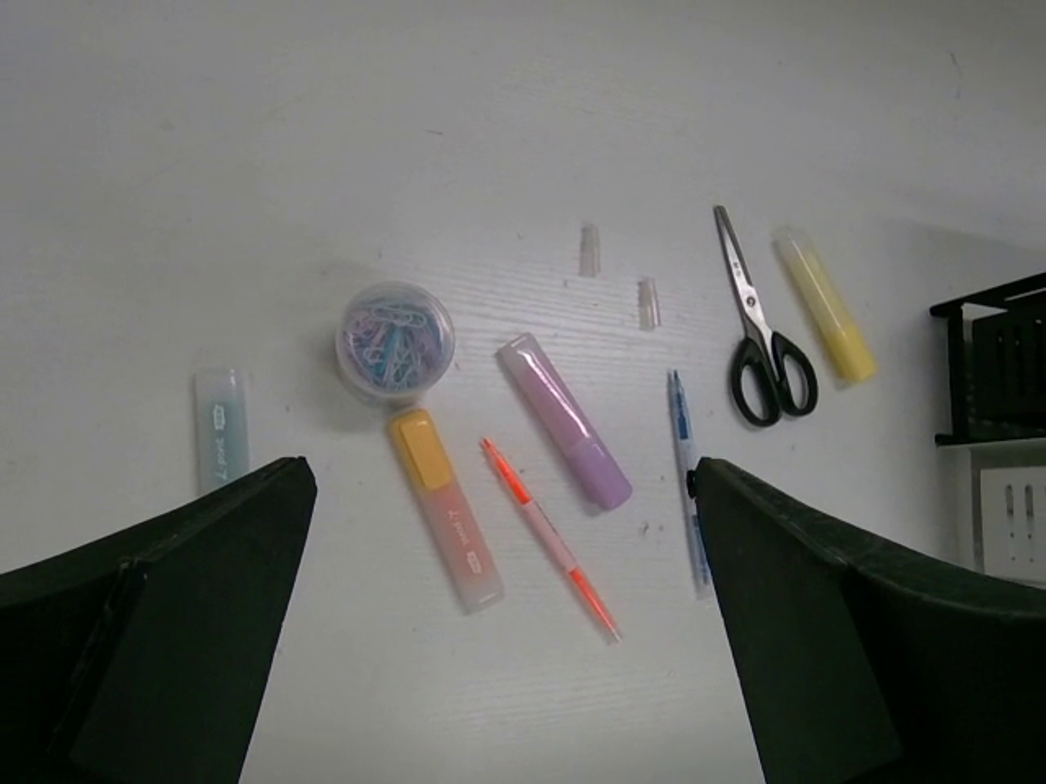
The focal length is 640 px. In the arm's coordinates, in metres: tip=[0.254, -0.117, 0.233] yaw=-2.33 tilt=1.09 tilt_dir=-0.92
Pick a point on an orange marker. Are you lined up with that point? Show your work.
Orange marker: pixel (535, 515)
Going straight down, the gripper lands at: (405, 498)
Offset right in the picture ~ 0.075 m
Offset up in the picture ~ -0.010 m
Picture right, in the arm's axes = (cos(yaw), sin(yaw)) = (cos(-2.33), sin(-2.33)) = (-0.688, -0.725)
Picture up, in the arm's axes = (-sin(yaw), cos(yaw)) = (0.725, -0.688)
Move = offset right * picture right + offset up * picture up = 0.075 * (-0.688, -0.725) + (-0.010) * (0.725, -0.688) = (-0.059, -0.047) m
Goal = tip + move = (0.254, -0.117) + (-0.059, -0.047) = (0.195, -0.164) m
Length of the move = sqrt((-0.059)**2 + (-0.047)**2) = 0.075 m
Lined up (within 0.02 m)? 0.075 >= 0.02, so no
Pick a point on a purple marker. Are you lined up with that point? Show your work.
Purple marker: pixel (525, 360)
Going straight down, the gripper lands at: (405, 498)
Offset right in the picture ~ 0.067 m
Offset up in the picture ~ 0.082 m
Picture right, in the arm's axes = (cos(yaw), sin(yaw)) = (cos(-2.33), sin(-2.33)) = (-0.688, -0.725)
Picture up, in the arm's axes = (-sin(yaw), cos(yaw)) = (0.725, -0.688)
Move = offset right * picture right + offset up * picture up = 0.067 * (-0.688, -0.725) + 0.082 * (0.725, -0.688) = (0.013, -0.105) m
Goal = tip + move = (0.254, -0.117) + (0.013, -0.105) = (0.267, -0.222) m
Length of the move = sqrt(0.013**2 + (-0.105)**2) = 0.106 m
Lined up (within 0.02 m)? 0.106 >= 0.02, so no
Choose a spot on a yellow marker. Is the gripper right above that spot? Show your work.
Yellow marker: pixel (844, 342)
Going straight down, the gripper lands at: (405, 498)
Offset right in the picture ~ 0.298 m
Offset up in the picture ~ 0.107 m
Picture right, in the arm's axes = (cos(yaw), sin(yaw)) = (cos(-2.33), sin(-2.33)) = (-0.688, -0.725)
Picture up, in the arm's axes = (-sin(yaw), cos(yaw)) = (0.725, -0.688)
Move = offset right * picture right + offset up * picture up = 0.298 * (-0.688, -0.725) + 0.107 * (0.725, -0.688) = (-0.127, -0.290) m
Goal = tip + move = (0.254, -0.117) + (-0.127, -0.290) = (0.127, -0.407) m
Length of the move = sqrt((-0.127)**2 + (-0.290)**2) = 0.317 m
Lined up (within 0.02 m)? 0.317 >= 0.02, so no
